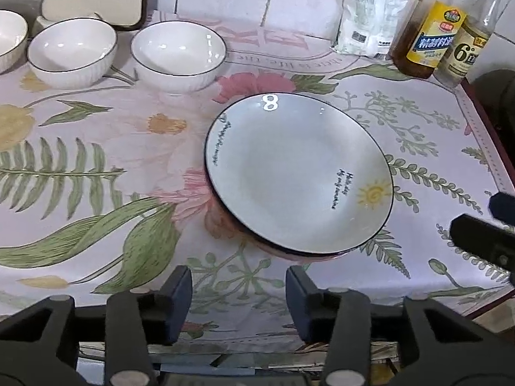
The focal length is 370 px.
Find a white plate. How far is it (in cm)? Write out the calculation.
Pixel: (292, 165)
Edge pixels: (209, 129), (387, 218)
Size in the image = sqrt((387 - 209)**2 + (218 - 129)**2) = 199 px
Physical size ~ 19.9 cm
Distance = focal length * physical size / size in the image = 370 * 19.9 / 199 = 37.0 cm
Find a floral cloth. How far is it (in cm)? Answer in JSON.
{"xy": [29, 192], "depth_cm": 34.3}
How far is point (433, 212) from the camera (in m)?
0.422
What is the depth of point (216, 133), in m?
0.367
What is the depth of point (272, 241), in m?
0.314
